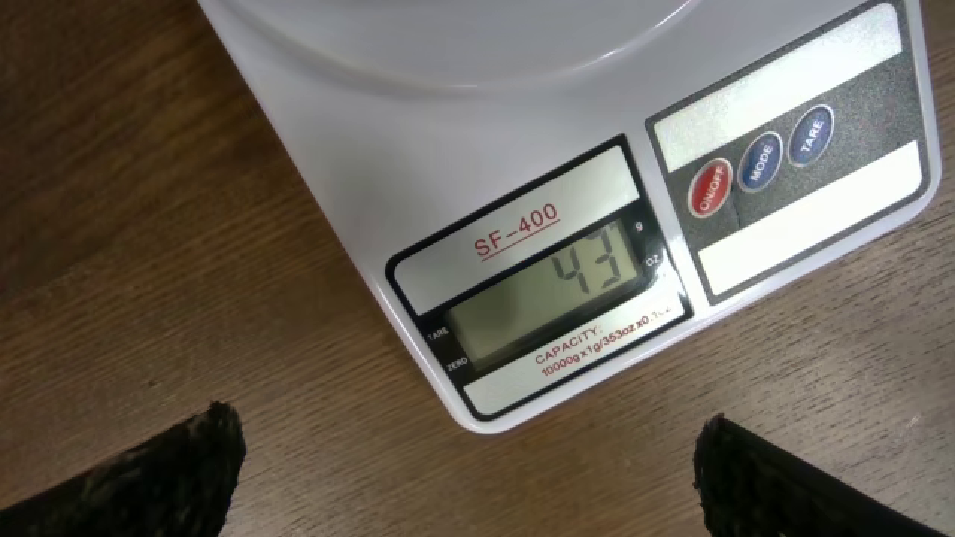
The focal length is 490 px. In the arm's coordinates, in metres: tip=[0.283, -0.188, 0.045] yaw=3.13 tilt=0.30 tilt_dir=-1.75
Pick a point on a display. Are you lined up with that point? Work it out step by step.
Display: at (591, 267)
Spot straight below the gripper: (468, 371)
Gap right in the picture ≈ 0.033 m
Gap up in the picture ≈ 0.028 m
Picture right, in the arm's axes = (cos(yaw), sin(yaw)) = (cos(3.13), sin(3.13)) = (-1.000, 0.012)
Picture up, in the arm's axes = (-sin(yaw), cos(yaw)) = (-0.012, -1.000)
Move = gap right × picture right + gap up × picture up = 0.033 × (-1.000, 0.012) + 0.028 × (-0.012, -1.000) = (-0.033, -0.028) m
New position = tip + move = (0.283, -0.188) + (-0.033, -0.028) = (0.250, -0.216) m
Length of the move = √((-0.033)² + (-0.028)²) = 0.043 m
Lined up (within 0.02 m)? 0.043 ≥ 0.02, so no
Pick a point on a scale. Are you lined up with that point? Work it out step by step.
Scale: at (591, 164)
Spot straight below the gripper: (468, 371)
Gap right in the picture ≈ 0.029 m
Gap up in the picture ≈ 0.054 m
Picture right, in the arm's axes = (cos(yaw), sin(yaw)) = (cos(3.13), sin(3.13)) = (-1.000, 0.012)
Picture up, in the arm's axes = (-sin(yaw), cos(yaw)) = (-0.012, -1.000)
Move = gap right × picture right + gap up × picture up = 0.029 × (-1.000, 0.012) + 0.054 × (-0.012, -1.000) = (-0.030, -0.054) m
New position = tip + move = (0.283, -0.188) + (-0.030, -0.054) = (0.253, -0.242) m
Length of the move = √((-0.030)² + (-0.054)²) = 0.062 m
Lined up (within 0.02 m)? 0.062 ≥ 0.02, so no
